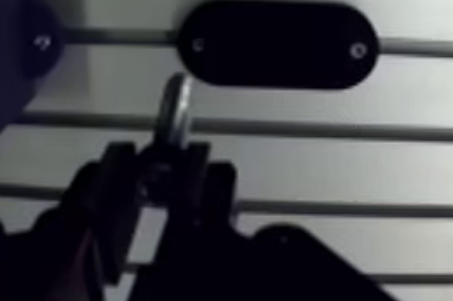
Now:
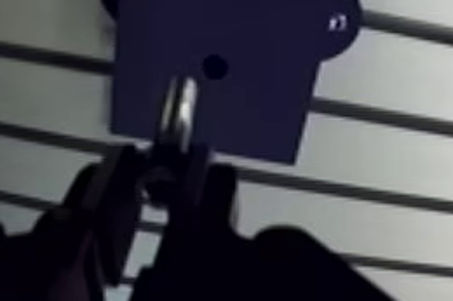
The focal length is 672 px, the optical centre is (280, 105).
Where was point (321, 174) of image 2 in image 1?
hidden
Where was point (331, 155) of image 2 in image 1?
hidden
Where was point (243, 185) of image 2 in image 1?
[29, 202]
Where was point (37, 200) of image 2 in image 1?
out of view
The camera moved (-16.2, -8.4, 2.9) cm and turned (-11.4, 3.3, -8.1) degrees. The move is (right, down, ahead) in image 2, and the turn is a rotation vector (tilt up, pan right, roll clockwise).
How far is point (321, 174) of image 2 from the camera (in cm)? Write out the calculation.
Match in image 1: hidden, so can't triangulate
Depth by eye ≈ 35.2 cm
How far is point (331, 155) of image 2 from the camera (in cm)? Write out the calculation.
Match in image 1: hidden, so can't triangulate
Depth by eye ≈ 34.6 cm
